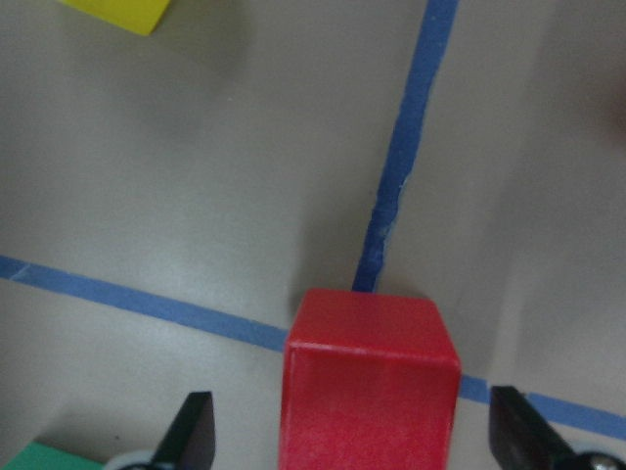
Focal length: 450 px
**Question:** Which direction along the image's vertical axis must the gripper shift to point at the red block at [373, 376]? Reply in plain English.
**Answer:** Move the hand up.

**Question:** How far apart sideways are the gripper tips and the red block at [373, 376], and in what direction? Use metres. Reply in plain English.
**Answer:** About 0.005 m right, I think.

